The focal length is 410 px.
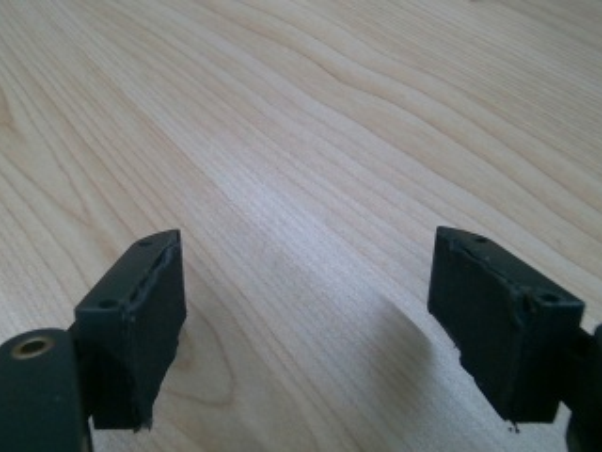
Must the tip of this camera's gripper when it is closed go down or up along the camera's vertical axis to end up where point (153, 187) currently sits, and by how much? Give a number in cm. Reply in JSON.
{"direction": "up", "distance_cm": 1.9}

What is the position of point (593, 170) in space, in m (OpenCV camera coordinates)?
(0.105, -0.020, 0.153)

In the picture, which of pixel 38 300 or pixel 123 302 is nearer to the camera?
pixel 123 302

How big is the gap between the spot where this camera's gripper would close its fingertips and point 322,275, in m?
0.011

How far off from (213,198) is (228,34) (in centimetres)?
8.7

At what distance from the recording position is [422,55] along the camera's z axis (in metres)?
0.179

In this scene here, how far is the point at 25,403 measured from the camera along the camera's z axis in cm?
4.8

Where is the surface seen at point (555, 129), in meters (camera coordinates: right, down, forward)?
(0.098, -0.037, 0.163)

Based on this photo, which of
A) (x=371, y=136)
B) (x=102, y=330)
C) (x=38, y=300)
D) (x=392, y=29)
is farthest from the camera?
(x=392, y=29)

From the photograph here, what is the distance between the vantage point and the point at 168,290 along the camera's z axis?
7.8cm

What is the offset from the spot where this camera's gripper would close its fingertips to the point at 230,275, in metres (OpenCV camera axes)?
(-0.022, 0.008, 0.003)

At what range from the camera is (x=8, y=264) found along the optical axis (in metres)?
0.110

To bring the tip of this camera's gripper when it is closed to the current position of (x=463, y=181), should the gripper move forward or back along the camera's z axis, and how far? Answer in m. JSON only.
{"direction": "forward", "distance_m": 0.031}

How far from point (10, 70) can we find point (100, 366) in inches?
5.75

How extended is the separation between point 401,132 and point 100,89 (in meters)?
0.114

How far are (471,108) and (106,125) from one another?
0.453 feet

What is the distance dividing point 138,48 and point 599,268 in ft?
0.602

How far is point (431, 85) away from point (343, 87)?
0.121ft

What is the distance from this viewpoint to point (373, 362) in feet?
0.353

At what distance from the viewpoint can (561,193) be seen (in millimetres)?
146

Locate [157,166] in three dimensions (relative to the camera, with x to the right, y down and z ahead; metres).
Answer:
(-0.048, -0.020, 0.134)

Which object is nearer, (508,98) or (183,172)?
(183,172)

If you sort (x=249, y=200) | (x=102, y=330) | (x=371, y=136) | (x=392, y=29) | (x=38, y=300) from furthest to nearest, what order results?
(x=392, y=29) > (x=371, y=136) > (x=249, y=200) > (x=38, y=300) > (x=102, y=330)

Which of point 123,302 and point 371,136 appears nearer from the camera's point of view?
point 123,302

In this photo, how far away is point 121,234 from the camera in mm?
119

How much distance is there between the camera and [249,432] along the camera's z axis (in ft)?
0.313

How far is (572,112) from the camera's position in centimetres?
16.9
